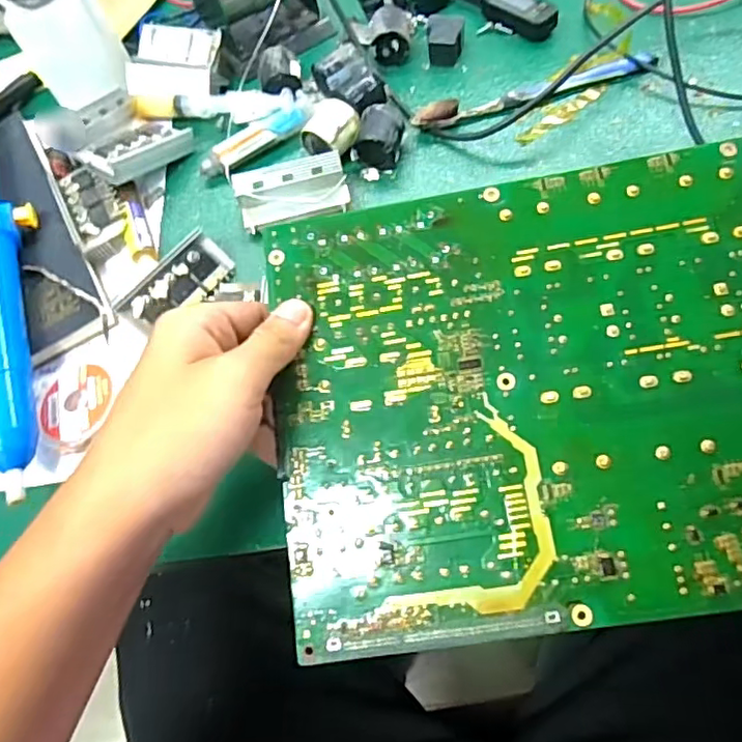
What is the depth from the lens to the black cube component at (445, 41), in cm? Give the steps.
Edges: (444, 15), (444, 67)
Real span parallel to the image plane ≈ 3.9 cm
Apparent span = 67 - 15 = 52 px
Focal length ≈ 600 px
Distance from the camera = focal length · real span / apparent span = 600 · 3.9 / 52 = 45.0 cm
